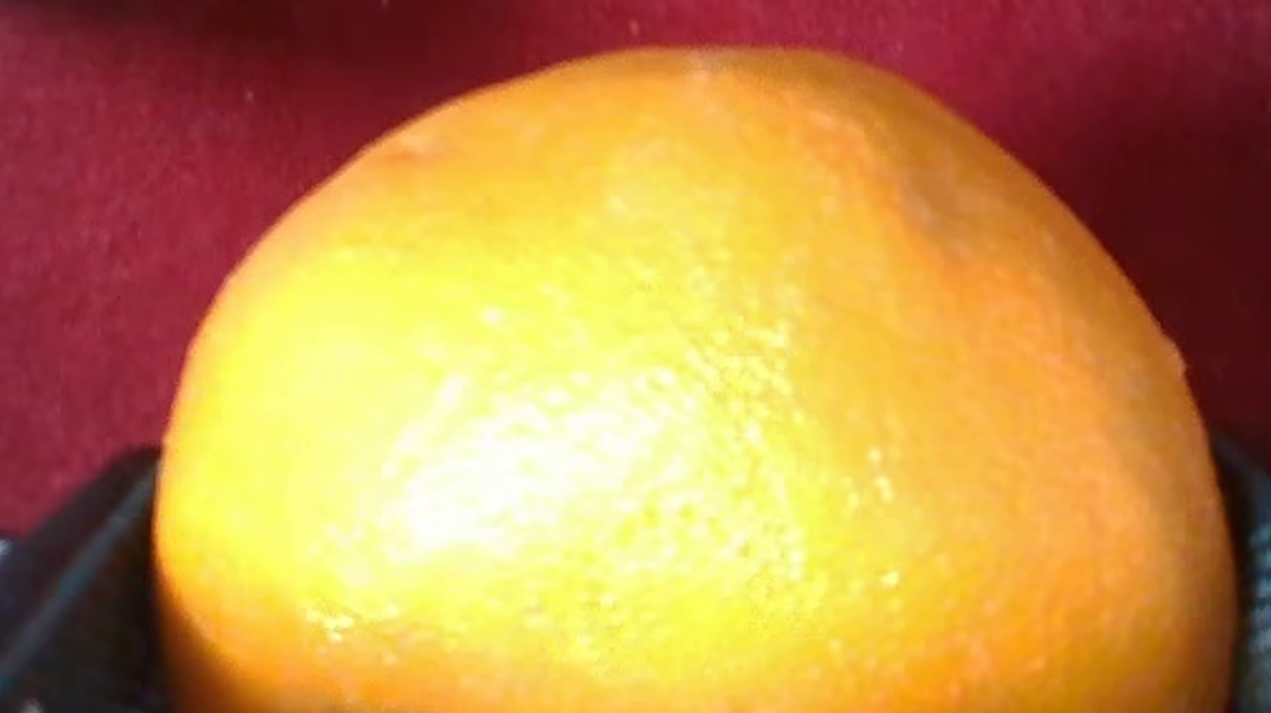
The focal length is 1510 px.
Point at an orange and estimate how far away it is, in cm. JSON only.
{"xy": [681, 405], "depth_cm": 8.5}
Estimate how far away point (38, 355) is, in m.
0.257
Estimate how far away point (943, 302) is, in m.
0.091
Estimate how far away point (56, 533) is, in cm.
10.5
